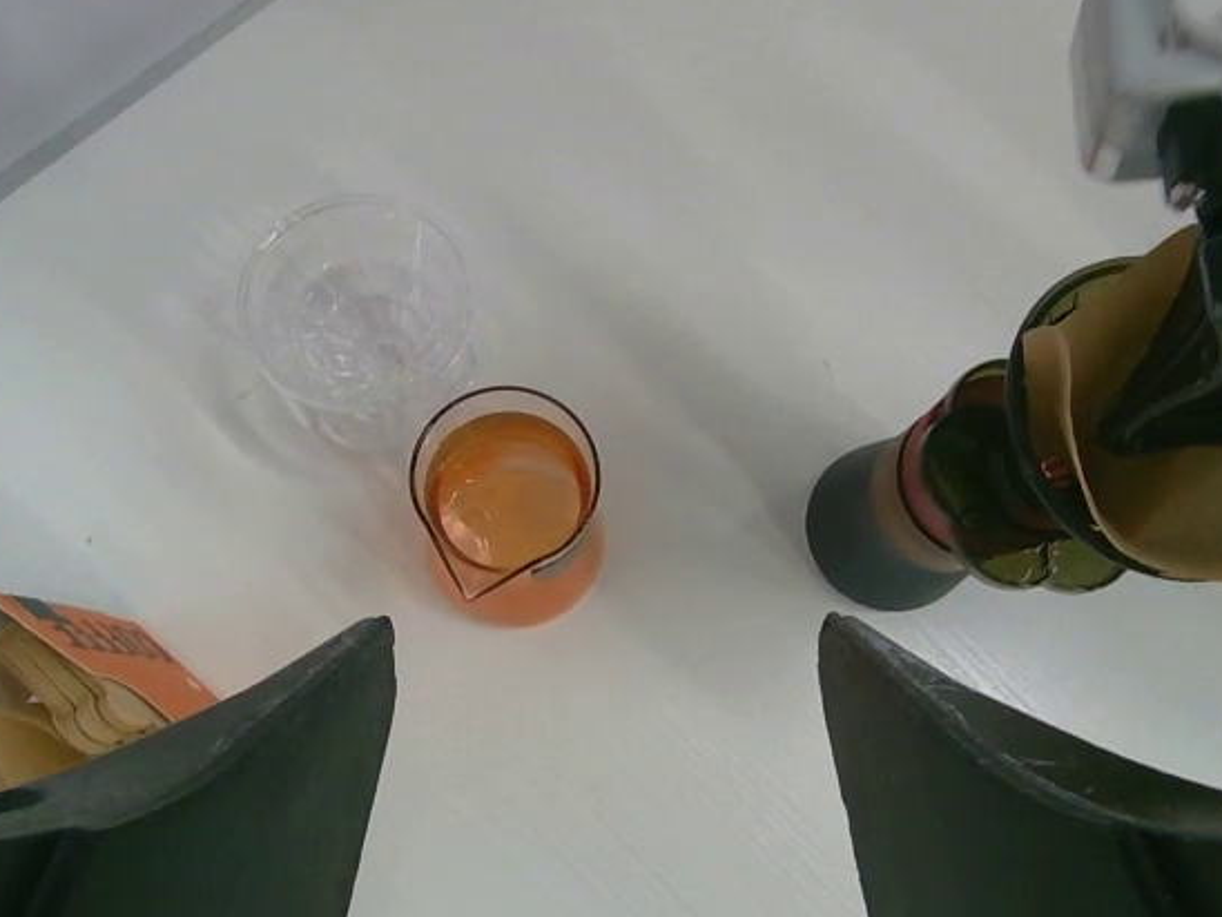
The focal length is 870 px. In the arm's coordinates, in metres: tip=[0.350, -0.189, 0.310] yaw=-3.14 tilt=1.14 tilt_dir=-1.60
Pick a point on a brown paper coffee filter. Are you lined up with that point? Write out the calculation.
Brown paper coffee filter: at (1200, 512)
Going straight down, the gripper lands at: (577, 715)
Gap right in the image ~ 0.193 m
Gap up in the image ~ 0.053 m
Image right, in the arm's axes = (cos(yaw), sin(yaw)) = (cos(-3.14), sin(-3.14)) = (-1.000, -0.002)
Image up, in the arm's axes = (-sin(yaw), cos(yaw)) = (0.002, -1.000)
Move = gap right * image right + gap up * image up = 0.193 * (-1.000, -0.002) + 0.053 * (0.002, -1.000) = (-0.193, -0.053) m
New position = tip + move = (0.350, -0.189) + (-0.193, -0.053) = (0.157, -0.242) m
Length of the move = sqrt((-0.193)**2 + (-0.053)**2) = 0.200 m
Lined up (within 0.02 m)? 0.200 >= 0.02, so no
